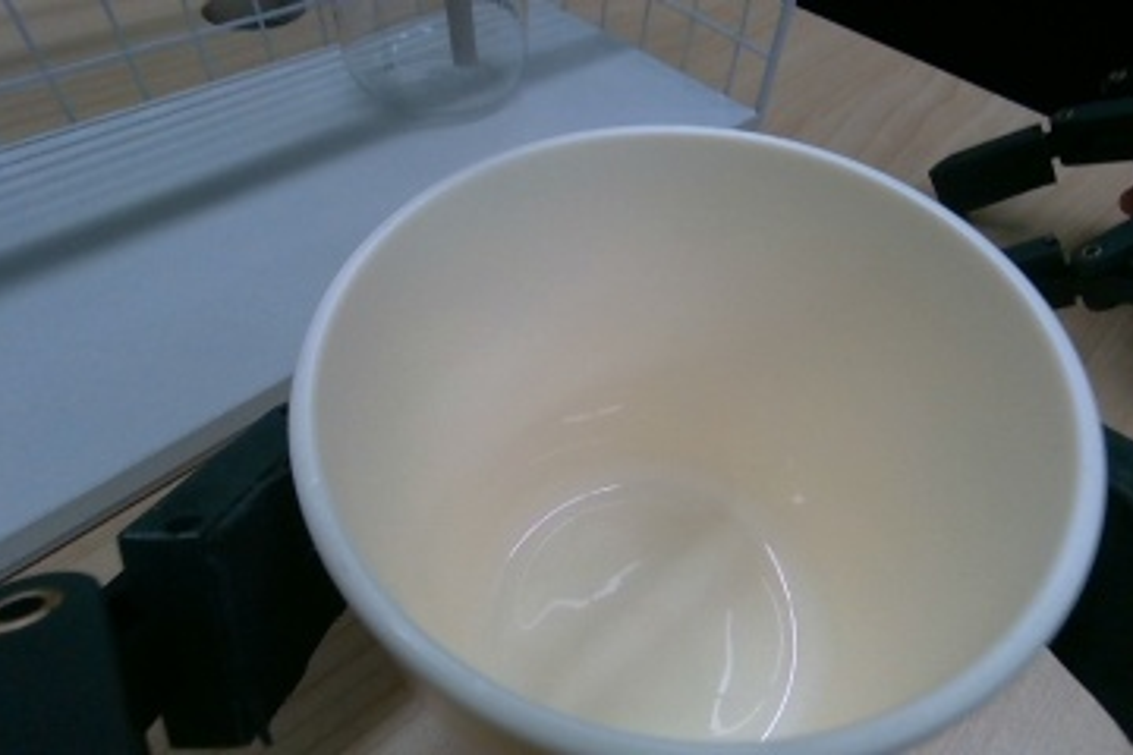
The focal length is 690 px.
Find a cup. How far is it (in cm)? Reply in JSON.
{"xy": [697, 410], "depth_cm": 13.5}
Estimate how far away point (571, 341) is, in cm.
12.0
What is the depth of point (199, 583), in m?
0.06
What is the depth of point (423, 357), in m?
0.09
